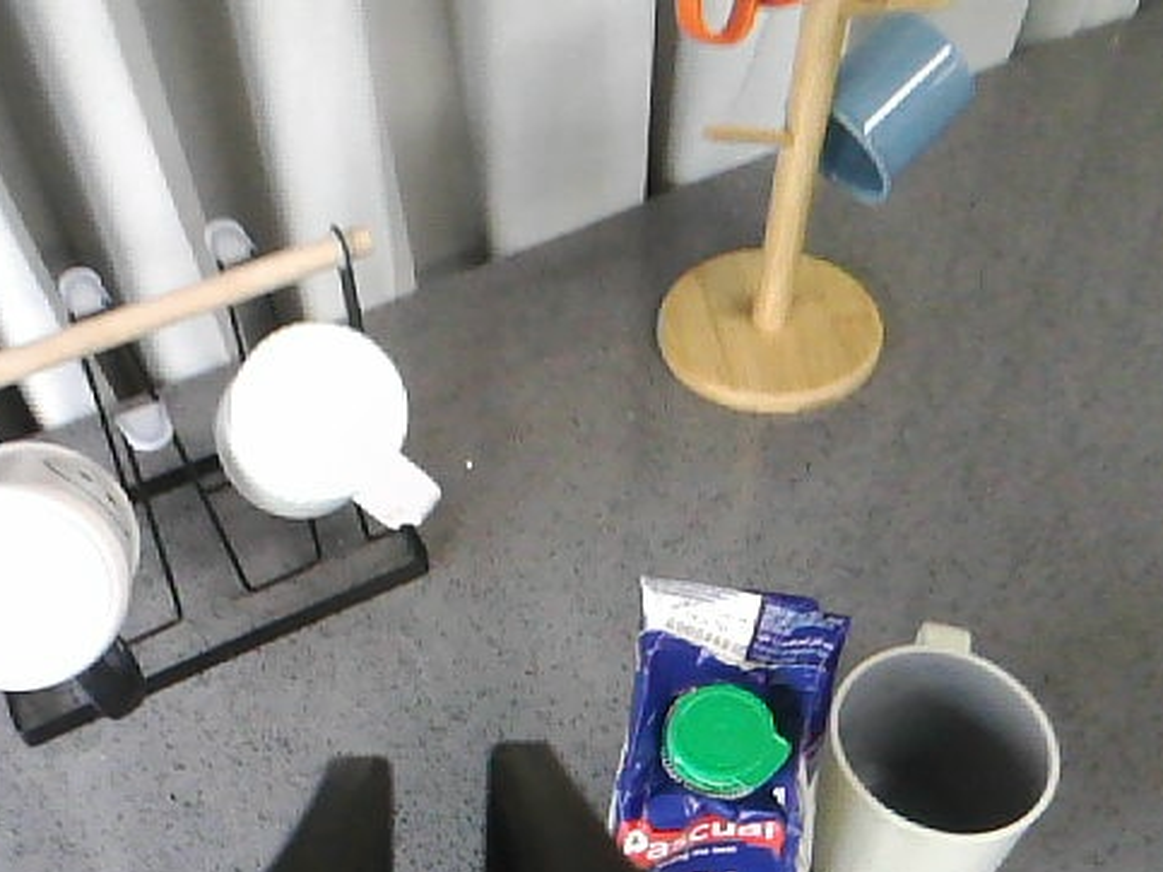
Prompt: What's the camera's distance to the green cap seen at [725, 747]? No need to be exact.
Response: 14 in

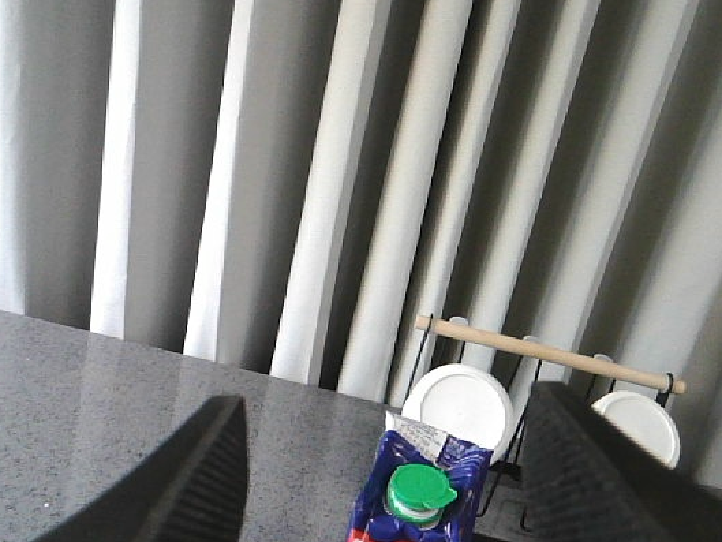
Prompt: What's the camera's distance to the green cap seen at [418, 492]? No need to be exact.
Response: 13 in

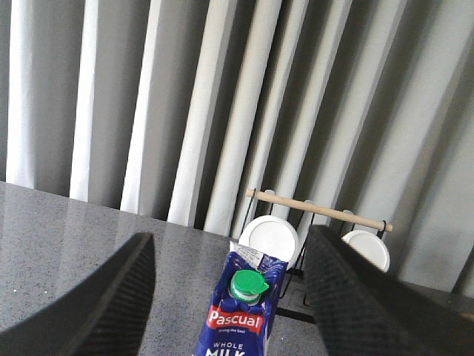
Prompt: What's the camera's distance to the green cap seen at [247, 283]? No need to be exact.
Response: 14 in

